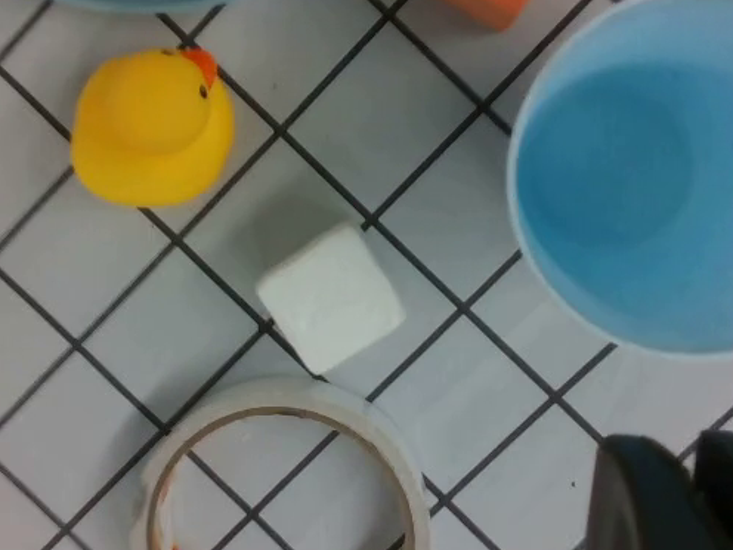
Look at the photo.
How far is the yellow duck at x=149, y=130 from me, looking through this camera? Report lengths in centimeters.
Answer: Maybe 25.4 cm.
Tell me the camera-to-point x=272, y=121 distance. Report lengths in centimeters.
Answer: Roughly 28.5 cm from the viewpoint.
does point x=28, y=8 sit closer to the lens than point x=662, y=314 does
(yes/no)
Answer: no
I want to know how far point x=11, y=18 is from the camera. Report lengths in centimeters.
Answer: I'd estimate 28.9 cm.
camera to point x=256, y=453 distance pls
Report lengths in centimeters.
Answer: Maybe 29.3 cm.
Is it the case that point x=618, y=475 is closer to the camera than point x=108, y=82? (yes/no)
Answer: yes
